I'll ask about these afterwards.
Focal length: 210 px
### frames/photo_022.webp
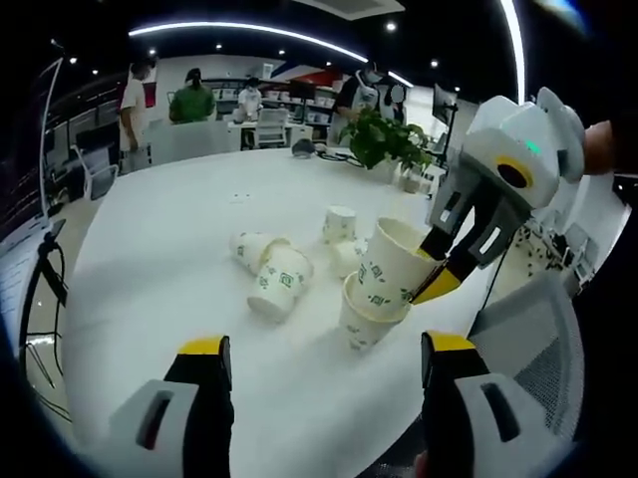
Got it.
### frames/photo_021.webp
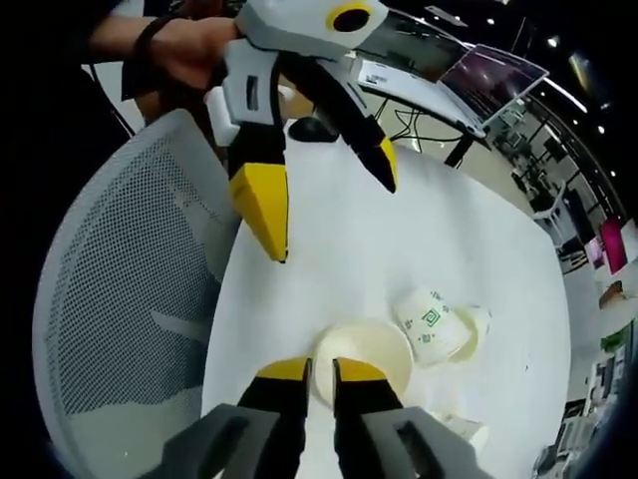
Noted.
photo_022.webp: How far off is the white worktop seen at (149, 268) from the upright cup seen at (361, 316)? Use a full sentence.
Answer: Taking depth into account, the upright cup seen at (361, 316) and the white worktop seen at (149, 268) are 36.2 centimetres apart.
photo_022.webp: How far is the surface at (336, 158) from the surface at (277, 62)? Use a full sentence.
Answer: The direct distance between the surface at (336, 158) and the surface at (277, 62) works out to 500.7 centimetres.
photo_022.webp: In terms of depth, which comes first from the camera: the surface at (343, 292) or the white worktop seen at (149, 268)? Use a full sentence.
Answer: Between the surface at (343, 292) and the white worktop seen at (149, 268), the lens is nearest to the surface at (343, 292).
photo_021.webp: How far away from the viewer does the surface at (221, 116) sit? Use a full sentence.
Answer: Looking through the camera, the surface at (221, 116) is about 7.6 centimetres away.
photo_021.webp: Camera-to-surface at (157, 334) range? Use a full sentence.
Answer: The distance from the camera to the surface at (157, 334) is 15.9 centimetres.
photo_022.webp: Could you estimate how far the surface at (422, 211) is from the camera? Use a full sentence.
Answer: The estimated depth of the surface at (422, 211) from the camera is 67.5 centimetres.
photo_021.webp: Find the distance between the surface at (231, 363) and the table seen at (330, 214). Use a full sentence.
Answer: The distance from the surface at (231, 363) to the table seen at (330, 214) is 23.5 centimetres.
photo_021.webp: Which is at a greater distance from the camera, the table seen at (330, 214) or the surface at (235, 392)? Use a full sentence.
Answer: Of the table seen at (330, 214) and the surface at (235, 392), the more remote from the camera is the table seen at (330, 214).
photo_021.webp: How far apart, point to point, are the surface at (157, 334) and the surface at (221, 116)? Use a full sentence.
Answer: The surface at (157, 334) and the surface at (221, 116) sit about 20.9 centimetres from each other.
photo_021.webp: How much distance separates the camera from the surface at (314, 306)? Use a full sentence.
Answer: From where the picture was taken, the surface at (314, 306) is about 23.8 centimetres away.
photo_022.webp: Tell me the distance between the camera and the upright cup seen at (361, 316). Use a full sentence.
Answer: The upright cup seen at (361, 316) appears at a camera distance of 19.2 centimetres.
